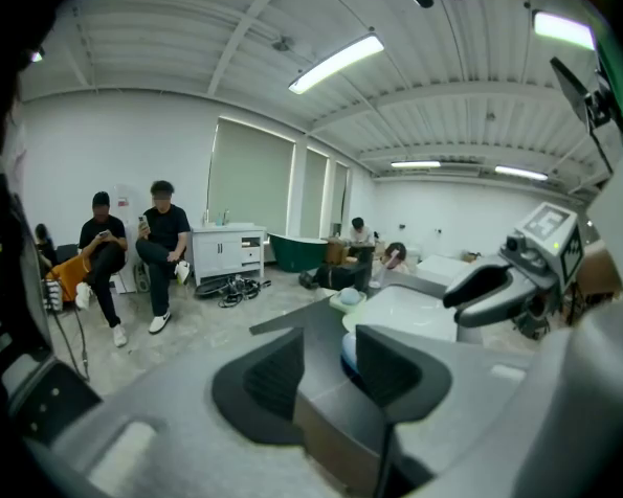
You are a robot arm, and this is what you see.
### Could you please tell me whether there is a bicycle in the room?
No, there is no bicycle in view.

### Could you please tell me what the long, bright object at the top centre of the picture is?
A ceiling light

### What's the z-distance of the surface at 429,203 from the camera (metres)? A rough figure will do.
3.7

### Need depth of the surface at 264,184 from the camera. Report lengths in metres. A rough figure will do.
2.6

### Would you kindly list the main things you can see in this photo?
People, robot grippers, white cabinet, green bathtub, window blinds, ceiling lights, cables

### Taking depth into account, what's the distance between the surface at 401,203 and the point @ 348,354 (metres)? A rough figure will do.
5.0

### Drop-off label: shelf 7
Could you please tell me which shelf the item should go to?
Shelf 7

